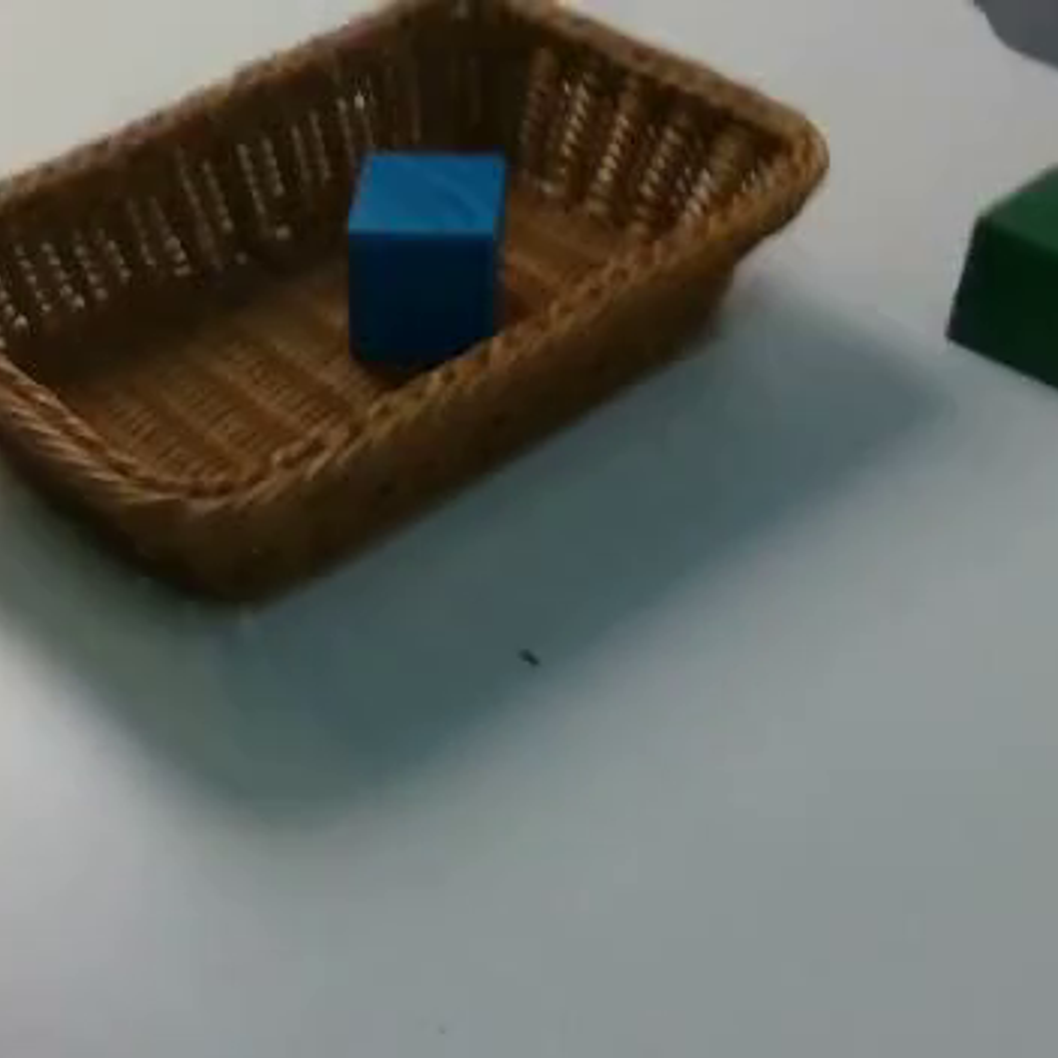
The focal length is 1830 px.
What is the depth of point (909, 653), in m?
0.553
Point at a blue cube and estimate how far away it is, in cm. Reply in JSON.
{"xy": [425, 256], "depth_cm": 61.0}
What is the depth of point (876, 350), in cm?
65.6
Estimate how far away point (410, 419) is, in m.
0.536
